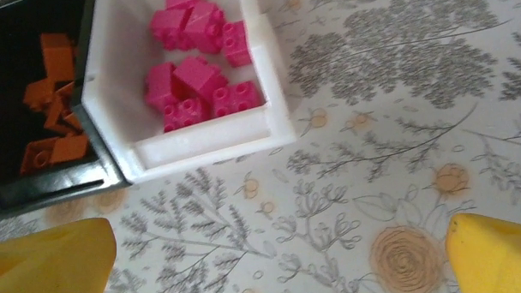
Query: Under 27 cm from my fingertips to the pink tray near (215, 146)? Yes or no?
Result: Yes.
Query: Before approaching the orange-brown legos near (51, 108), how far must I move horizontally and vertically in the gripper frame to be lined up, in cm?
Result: Left 19 cm; down 5 cm.
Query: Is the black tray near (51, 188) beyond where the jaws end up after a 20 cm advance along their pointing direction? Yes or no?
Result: No.
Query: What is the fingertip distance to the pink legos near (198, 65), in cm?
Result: 18 cm.
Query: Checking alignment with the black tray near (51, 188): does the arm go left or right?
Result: Left.
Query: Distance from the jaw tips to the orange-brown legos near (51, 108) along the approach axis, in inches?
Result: 7 in.
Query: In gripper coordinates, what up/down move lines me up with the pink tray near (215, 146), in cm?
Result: Down 4 cm.
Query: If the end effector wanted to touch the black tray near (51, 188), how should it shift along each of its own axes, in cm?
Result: Left 16 cm; down 8 cm; forward 12 cm.
